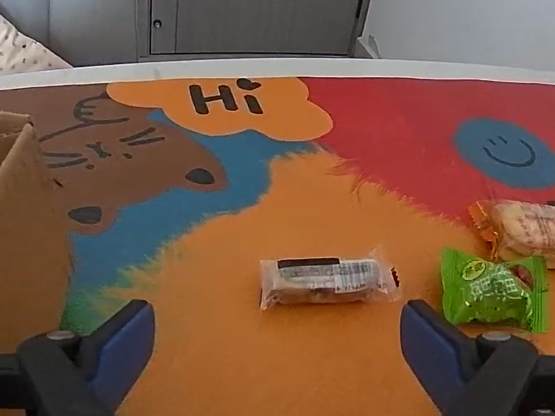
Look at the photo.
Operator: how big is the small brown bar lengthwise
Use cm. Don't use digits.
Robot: seven centimetres
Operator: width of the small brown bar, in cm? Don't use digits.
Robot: two centimetres
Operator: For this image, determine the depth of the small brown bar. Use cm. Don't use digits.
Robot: twenty-five centimetres
